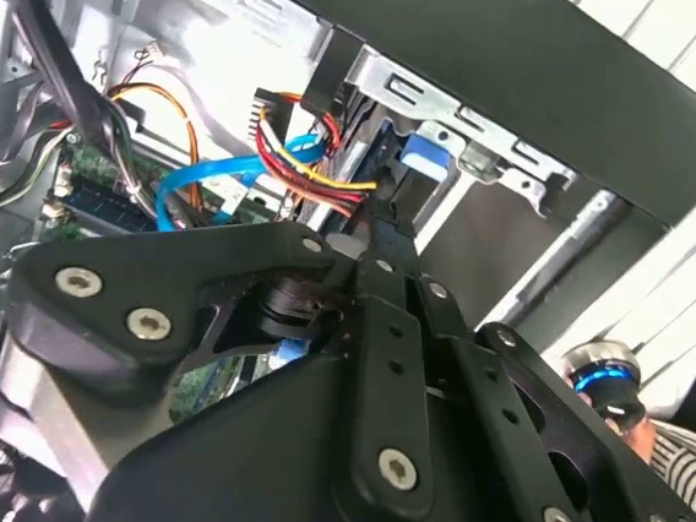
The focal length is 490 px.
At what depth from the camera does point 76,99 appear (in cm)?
19.4

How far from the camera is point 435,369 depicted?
106 millimetres

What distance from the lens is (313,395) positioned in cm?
7.7

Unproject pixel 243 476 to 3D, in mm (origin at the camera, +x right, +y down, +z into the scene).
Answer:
(-13, 27, 60)

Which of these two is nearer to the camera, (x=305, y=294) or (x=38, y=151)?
(x=305, y=294)

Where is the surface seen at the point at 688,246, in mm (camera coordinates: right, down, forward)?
(262, -11, 370)

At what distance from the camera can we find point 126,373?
65 mm

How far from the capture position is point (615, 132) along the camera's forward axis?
5.75 inches

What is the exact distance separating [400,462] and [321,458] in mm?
11

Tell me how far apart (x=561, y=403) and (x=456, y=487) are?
40mm

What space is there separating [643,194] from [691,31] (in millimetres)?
216

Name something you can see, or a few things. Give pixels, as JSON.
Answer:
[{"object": "power wire", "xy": [330, 183]}]

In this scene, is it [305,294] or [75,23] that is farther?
[75,23]

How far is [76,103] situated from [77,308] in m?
0.16

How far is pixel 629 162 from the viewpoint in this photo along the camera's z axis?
15.1 cm

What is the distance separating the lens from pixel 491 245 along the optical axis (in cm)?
25.1

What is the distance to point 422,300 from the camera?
0.12 m

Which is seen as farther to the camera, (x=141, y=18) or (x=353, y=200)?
(x=141, y=18)
